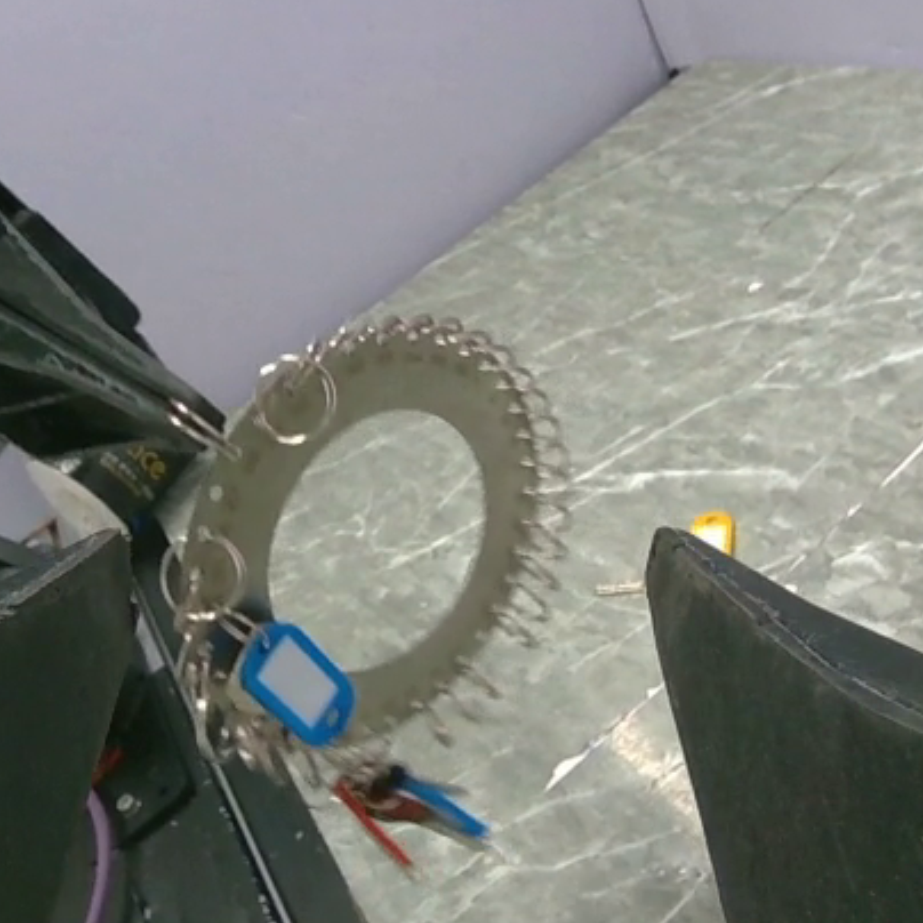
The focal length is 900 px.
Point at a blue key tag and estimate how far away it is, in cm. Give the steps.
Location: (289, 672)
Edge pixels: (271, 713), (327, 656)
Apparent span = sqrt((327 - 271)^2 + (713 - 656)^2) = 80 px
Real span: about 2.1 cm
Depth = focal length * real span / apparent span = 900 * 2.1 / 80 = 23.6 cm
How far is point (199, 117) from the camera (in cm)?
75.1
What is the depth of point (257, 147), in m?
0.785
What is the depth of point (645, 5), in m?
0.926
